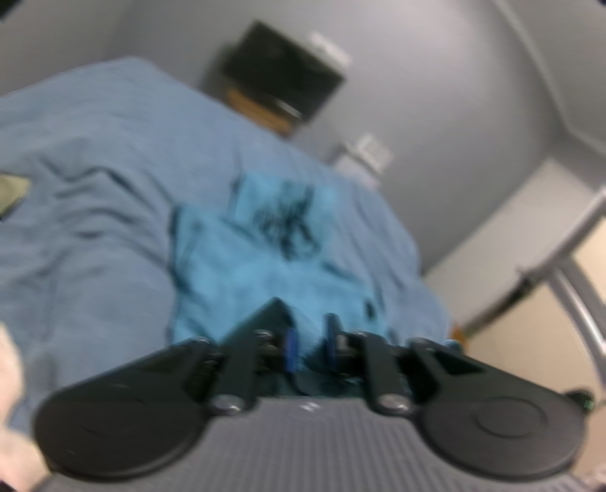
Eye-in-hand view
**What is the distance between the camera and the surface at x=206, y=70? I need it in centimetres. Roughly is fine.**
Roughly 175 centimeters

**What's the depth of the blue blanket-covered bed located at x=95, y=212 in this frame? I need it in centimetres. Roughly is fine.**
Roughly 36 centimeters

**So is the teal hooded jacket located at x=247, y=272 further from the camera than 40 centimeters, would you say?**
Yes

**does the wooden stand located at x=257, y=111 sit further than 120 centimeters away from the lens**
Yes

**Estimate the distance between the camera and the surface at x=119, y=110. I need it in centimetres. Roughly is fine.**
Roughly 60 centimeters

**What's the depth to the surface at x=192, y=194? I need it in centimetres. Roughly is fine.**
Roughly 62 centimeters

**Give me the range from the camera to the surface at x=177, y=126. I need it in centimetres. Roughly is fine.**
Roughly 76 centimeters

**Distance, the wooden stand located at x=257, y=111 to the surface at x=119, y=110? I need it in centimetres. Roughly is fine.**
Roughly 128 centimeters

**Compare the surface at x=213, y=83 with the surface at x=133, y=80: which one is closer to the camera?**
The surface at x=133, y=80

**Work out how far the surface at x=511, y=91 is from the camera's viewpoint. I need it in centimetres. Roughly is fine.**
Roughly 189 centimeters

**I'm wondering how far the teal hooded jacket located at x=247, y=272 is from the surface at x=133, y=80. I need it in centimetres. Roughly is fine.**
Roughly 89 centimeters

